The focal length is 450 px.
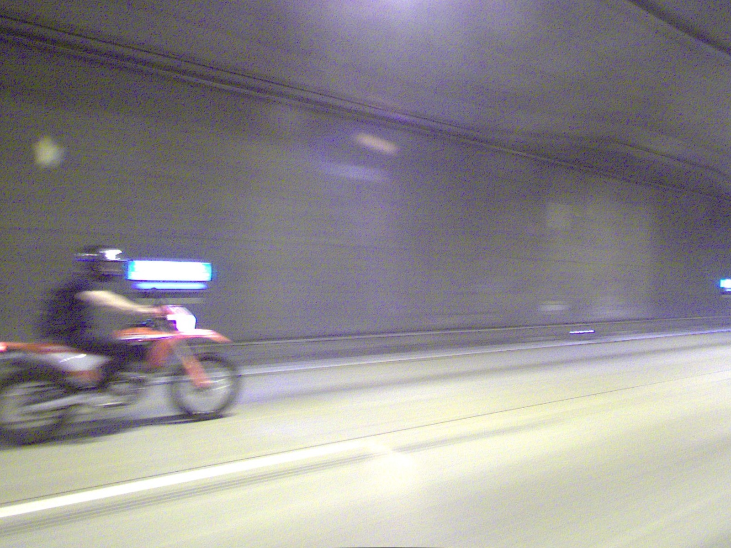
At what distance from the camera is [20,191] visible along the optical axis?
23.5 ft

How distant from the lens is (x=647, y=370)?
7.32m

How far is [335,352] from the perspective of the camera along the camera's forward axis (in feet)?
28.0

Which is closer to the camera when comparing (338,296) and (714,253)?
(338,296)

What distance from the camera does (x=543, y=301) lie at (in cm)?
1274

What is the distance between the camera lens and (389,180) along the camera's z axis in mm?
10131

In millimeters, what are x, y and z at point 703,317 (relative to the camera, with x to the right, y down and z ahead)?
(12665, 1556, 16135)

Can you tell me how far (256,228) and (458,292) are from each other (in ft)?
17.3

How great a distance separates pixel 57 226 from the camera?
738 centimetres

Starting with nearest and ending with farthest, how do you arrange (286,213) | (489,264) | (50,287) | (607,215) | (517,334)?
(50,287) < (286,213) < (517,334) < (489,264) < (607,215)

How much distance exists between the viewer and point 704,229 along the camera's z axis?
17063 millimetres

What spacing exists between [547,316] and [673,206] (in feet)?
24.8

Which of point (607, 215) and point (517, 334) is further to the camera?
point (607, 215)

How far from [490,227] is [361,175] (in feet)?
13.0

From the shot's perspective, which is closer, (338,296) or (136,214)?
(136,214)

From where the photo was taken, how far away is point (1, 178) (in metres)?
7.08

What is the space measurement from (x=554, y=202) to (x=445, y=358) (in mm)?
7071

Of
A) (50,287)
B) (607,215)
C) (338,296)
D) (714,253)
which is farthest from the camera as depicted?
(714,253)

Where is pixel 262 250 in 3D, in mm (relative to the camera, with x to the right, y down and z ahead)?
(-2000, -432, 8891)

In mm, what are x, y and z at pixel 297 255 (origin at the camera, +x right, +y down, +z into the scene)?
(-1362, -354, 9214)

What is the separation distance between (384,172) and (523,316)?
5.72m

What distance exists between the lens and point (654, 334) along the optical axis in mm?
12078

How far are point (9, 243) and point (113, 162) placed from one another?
189cm
